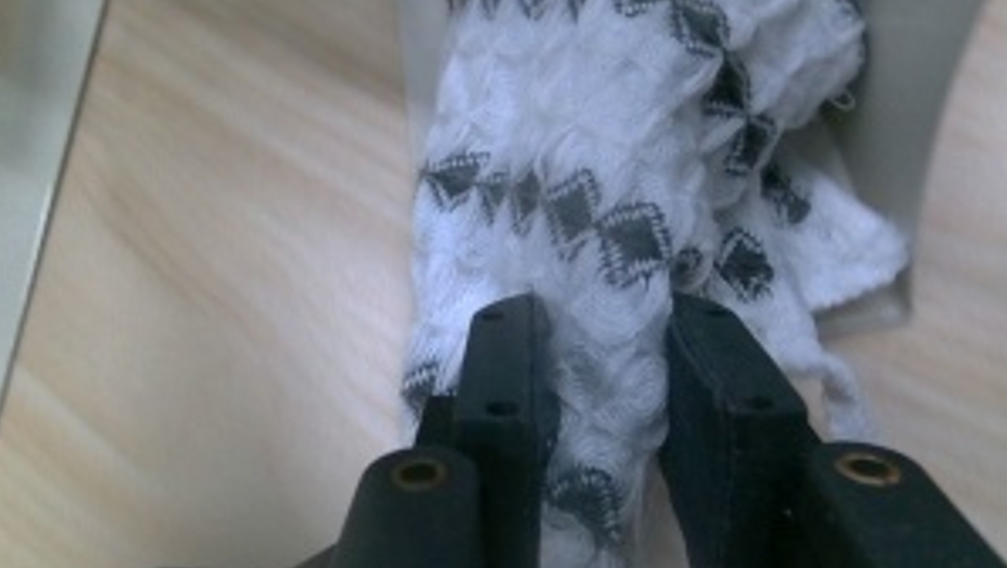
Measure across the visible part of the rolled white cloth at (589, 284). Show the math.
Physical size ≈ 7.7 cm
Edges: (413, 284), (887, 284)
Size in pixels = 887 − 413 = 474 px
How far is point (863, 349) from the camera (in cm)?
12.8
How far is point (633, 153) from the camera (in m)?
0.089
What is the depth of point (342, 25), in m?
0.165
